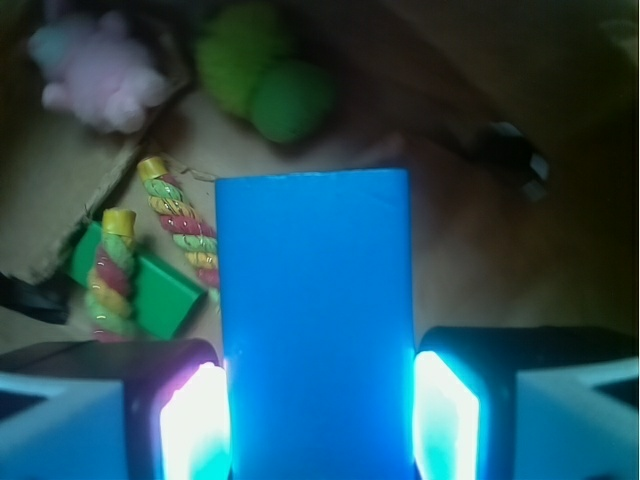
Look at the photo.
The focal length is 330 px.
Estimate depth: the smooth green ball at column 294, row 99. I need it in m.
Maybe 0.143 metres.
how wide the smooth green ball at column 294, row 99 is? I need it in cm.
I'd estimate 3.3 centimetres.
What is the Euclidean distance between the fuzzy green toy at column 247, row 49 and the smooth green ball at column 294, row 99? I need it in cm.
approx 3.1 centimetres
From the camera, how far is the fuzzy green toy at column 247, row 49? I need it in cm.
It's roughly 14.2 centimetres from the lens.
